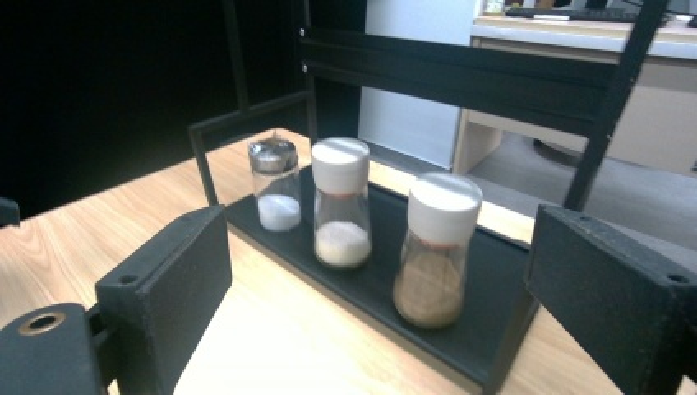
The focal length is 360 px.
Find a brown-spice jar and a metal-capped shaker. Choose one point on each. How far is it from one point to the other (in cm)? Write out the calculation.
Brown-spice jar: at (436, 250), depth: about 28.7 cm
Metal-capped shaker: at (275, 183), depth: about 42.6 cm
Gap in the image plane: about 16.8 cm
Depth gap = 42.6 - 28.7 = 13.9 cm
Total distance = sqrt(gap in the image plane^2 + depth gap^2) = sqrt(16.8^2 + 13.9^2) = 21.8 cm
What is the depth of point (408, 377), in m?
0.315
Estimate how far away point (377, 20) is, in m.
1.719
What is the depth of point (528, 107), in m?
0.347
